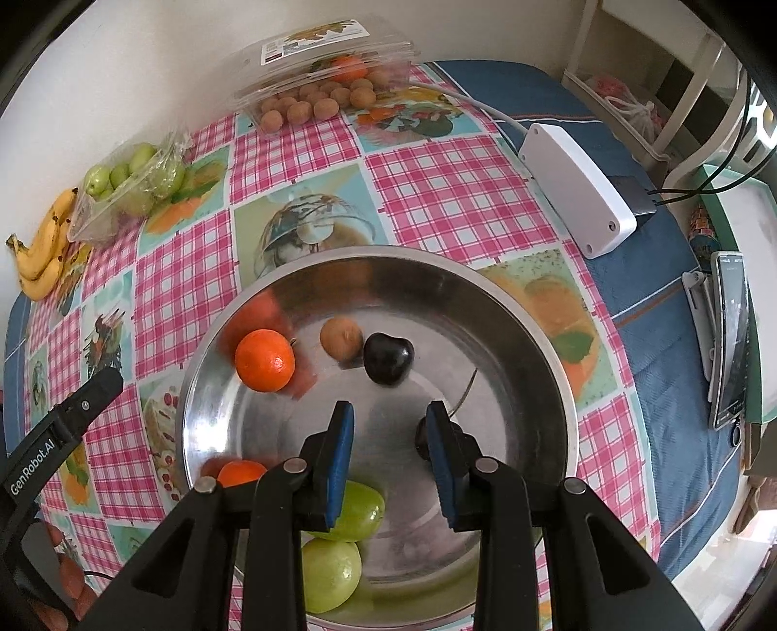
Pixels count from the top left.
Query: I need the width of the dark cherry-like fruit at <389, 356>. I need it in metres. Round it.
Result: 0.03m
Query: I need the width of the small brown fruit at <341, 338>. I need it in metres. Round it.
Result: 0.03m
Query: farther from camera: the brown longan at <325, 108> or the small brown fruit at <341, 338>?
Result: the brown longan
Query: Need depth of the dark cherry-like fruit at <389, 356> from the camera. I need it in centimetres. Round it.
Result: 16cm
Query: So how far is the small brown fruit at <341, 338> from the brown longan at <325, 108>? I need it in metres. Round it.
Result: 0.24m
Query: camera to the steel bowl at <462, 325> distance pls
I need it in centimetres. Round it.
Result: 18cm
